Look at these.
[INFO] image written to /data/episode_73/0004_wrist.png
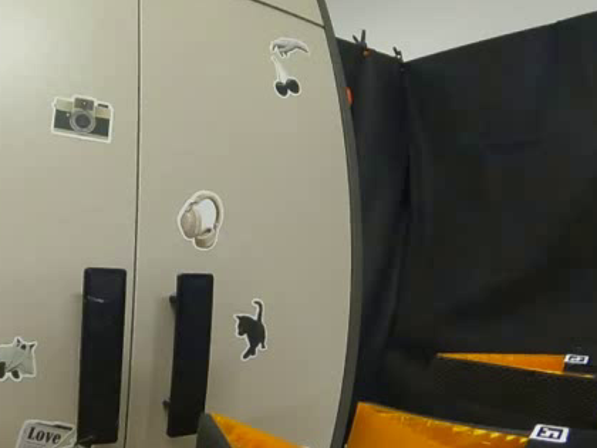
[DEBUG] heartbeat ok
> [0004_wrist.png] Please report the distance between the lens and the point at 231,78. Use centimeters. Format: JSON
{"result_cm": 40.8}
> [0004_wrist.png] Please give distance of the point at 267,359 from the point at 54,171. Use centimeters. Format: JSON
{"result_cm": 26.2}
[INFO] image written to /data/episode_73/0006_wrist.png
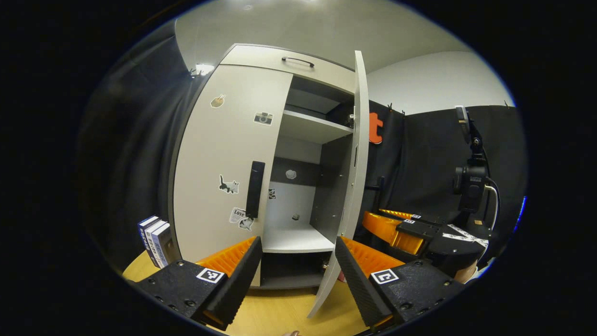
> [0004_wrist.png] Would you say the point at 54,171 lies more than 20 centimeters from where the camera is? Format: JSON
{"result": true}
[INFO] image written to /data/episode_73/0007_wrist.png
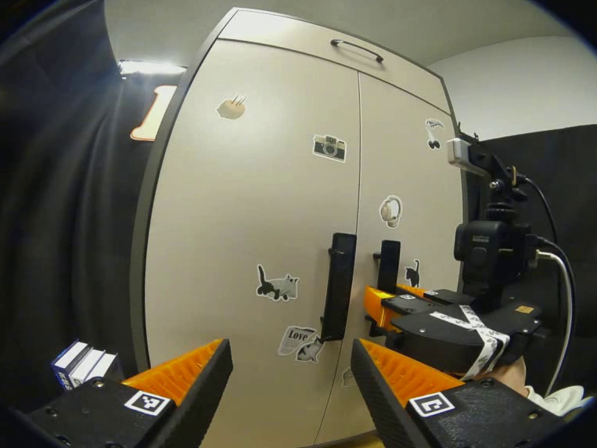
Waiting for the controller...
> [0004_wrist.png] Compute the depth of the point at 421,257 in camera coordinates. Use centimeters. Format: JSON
{"result_cm": 125.6}
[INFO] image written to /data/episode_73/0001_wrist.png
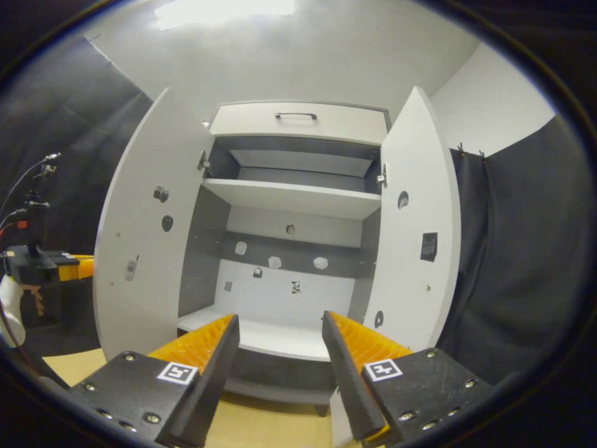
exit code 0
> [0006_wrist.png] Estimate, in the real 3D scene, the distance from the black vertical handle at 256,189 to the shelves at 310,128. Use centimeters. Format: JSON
{"result_cm": 31.4}
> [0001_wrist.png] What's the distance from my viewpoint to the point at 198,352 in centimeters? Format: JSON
{"result_cm": 7.9}
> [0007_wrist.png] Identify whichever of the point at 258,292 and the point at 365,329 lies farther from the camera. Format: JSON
{"result": "point at 365,329"}
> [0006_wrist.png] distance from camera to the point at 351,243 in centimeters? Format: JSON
{"result_cm": 12.3}
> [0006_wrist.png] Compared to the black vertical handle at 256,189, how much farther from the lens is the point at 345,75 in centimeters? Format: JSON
{"result_cm": 12.4}
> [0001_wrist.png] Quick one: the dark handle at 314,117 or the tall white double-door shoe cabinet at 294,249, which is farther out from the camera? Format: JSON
{"result": "tall white double-door shoe cabinet"}
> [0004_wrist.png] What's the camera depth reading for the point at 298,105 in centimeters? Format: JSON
{"result_cm": 46.2}
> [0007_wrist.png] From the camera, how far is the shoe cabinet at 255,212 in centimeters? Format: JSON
{"result_cm": 27.9}
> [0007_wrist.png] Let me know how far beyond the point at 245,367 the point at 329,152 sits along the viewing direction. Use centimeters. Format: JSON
{"result_cm": 5.9}
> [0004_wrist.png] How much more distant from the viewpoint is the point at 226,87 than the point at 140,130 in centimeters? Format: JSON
{"result_cm": 6.6}
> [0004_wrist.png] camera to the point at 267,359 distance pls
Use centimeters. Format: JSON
{"result_cm": 40.1}
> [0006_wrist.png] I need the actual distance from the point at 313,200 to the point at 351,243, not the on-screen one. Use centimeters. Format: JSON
{"result_cm": 61.1}
